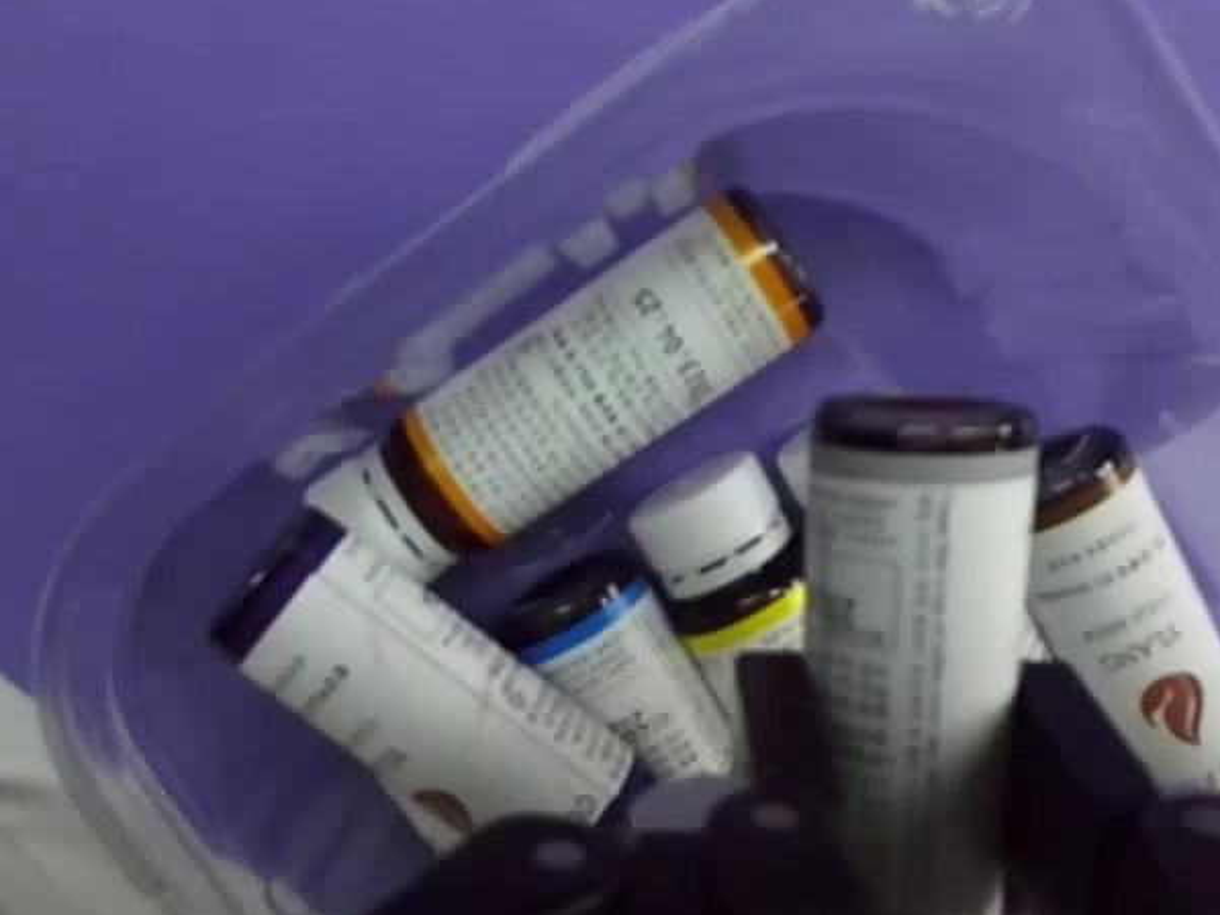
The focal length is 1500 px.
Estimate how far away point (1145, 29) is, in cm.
16.3
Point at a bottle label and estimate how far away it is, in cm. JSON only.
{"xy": [377, 666], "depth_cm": 19.8}
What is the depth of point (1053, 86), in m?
0.167
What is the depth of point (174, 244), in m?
0.226
